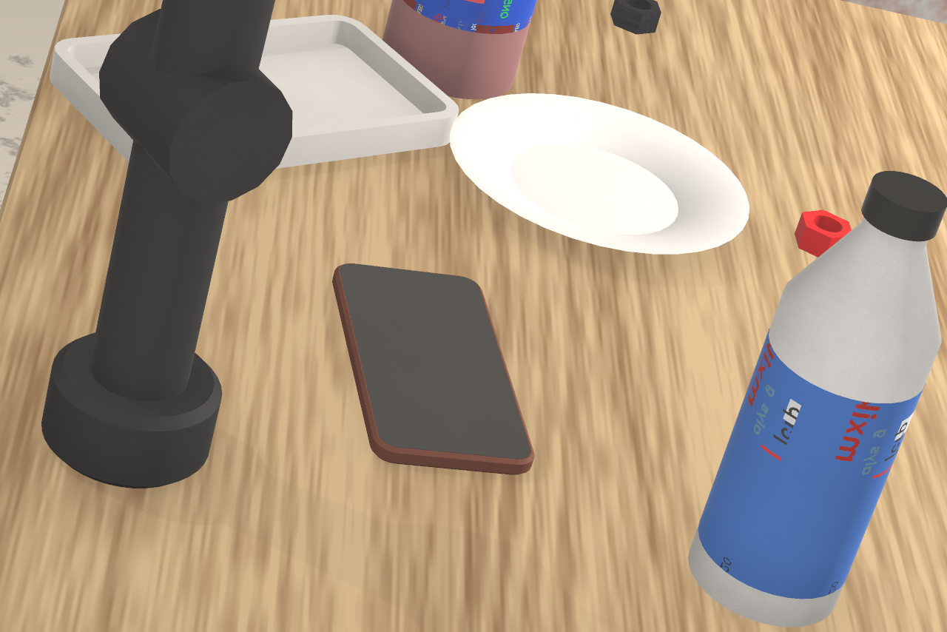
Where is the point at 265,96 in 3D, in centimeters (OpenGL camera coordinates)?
(-7.6, 8.0, -91.6)

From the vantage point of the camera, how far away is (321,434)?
1.056m

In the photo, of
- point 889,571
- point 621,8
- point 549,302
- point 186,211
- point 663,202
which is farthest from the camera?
point 621,8

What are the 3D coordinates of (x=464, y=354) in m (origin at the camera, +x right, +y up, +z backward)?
(-0.004, -0.017, -1.121)

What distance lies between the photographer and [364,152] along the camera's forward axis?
1.272 m

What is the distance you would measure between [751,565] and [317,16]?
0.479 meters

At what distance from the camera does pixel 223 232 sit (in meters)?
1.177

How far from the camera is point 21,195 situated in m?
1.161

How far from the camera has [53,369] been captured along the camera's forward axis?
99.3 centimetres

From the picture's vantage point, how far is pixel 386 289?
1.152 metres

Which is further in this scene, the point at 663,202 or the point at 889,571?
the point at 663,202

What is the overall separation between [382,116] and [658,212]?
6.00 inches

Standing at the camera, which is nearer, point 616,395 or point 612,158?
point 616,395

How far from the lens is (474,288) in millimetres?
1173

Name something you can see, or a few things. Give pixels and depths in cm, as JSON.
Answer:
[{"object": "nut", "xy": [636, 15], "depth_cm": 147.9}, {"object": "plate", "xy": [599, 173], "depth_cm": 131.2}]

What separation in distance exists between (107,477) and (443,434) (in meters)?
0.153

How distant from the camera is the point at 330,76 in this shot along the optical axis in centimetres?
133.3

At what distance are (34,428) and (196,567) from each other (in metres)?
0.101
